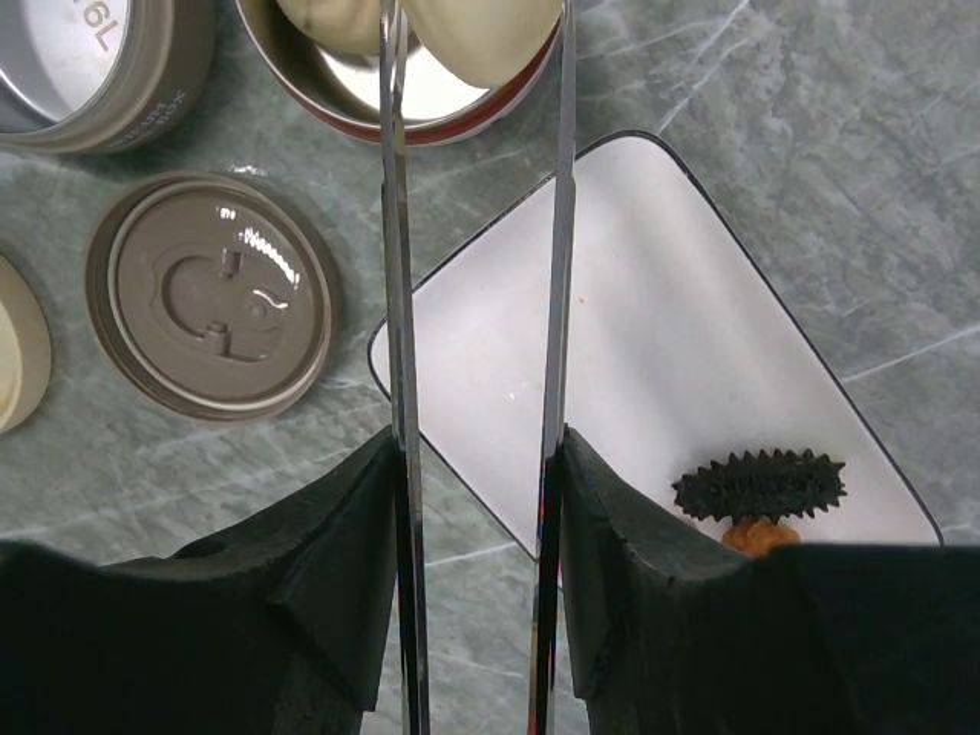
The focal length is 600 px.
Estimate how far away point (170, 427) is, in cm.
30.9
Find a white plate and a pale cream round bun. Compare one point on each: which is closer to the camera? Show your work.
White plate: pixel (692, 368), depth ≈ 26.9 cm
Pale cream round bun: pixel (345, 26), depth ≈ 21.5 cm
Compare the depths: 21.5 < 26.9
Closer: pale cream round bun
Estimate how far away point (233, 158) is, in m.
0.268
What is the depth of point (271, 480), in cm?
31.4
